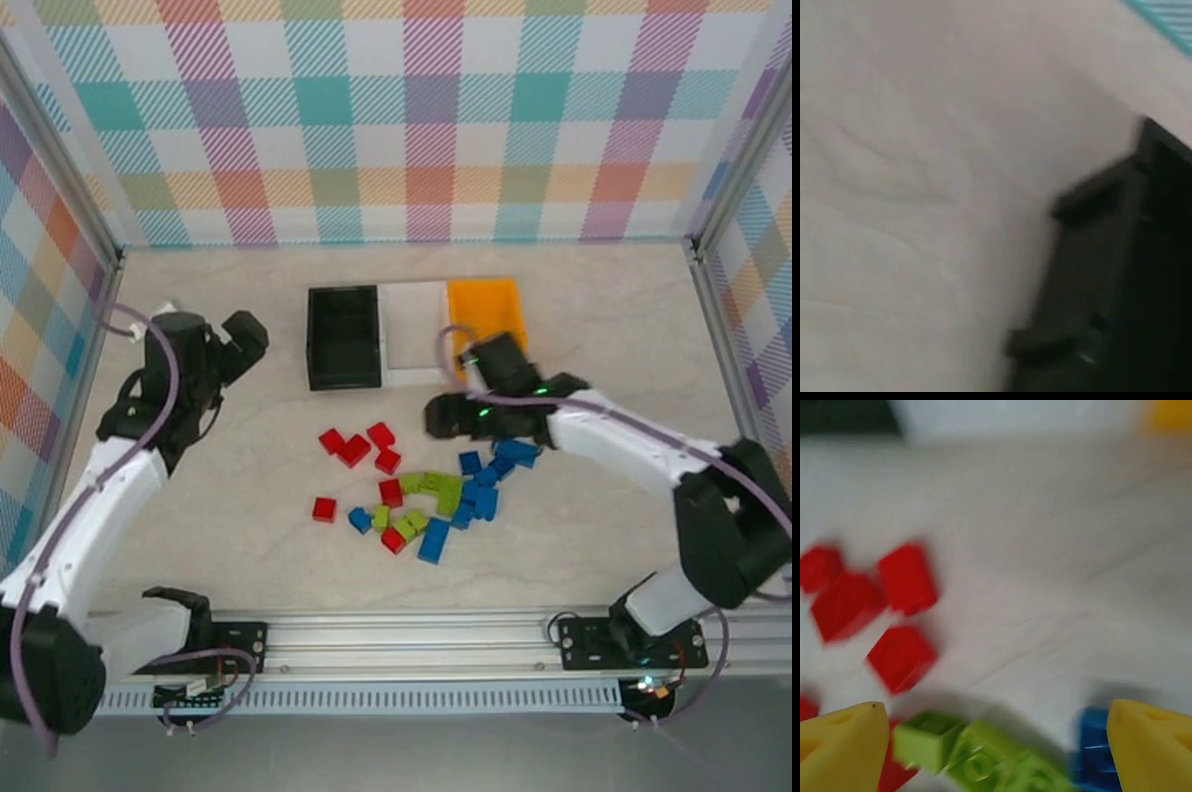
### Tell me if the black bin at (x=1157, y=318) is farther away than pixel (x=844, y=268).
Yep.

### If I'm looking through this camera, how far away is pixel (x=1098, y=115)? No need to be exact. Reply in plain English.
Pixel (x=1098, y=115) appears at a camera distance of 44 centimeters.

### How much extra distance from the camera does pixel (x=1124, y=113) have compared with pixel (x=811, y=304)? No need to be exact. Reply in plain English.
From the camera, pixel (x=1124, y=113) is more distant than pixel (x=811, y=304) by 15 centimeters.

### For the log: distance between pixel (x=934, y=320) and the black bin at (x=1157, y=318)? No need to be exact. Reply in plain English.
A string stretched from pixel (x=934, y=320) to the black bin at (x=1157, y=318) would measure 15 centimeters.

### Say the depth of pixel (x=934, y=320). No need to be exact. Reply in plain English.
The image puts pixel (x=934, y=320) at a depth of 32 centimeters.

